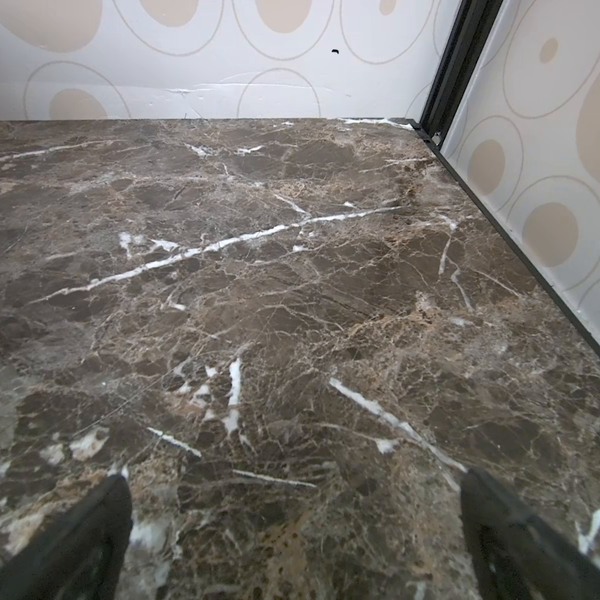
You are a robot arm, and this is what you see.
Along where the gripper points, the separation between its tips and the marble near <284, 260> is 6.6 in.
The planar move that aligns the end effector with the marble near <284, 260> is 0.4 in left and 0.0 in up.
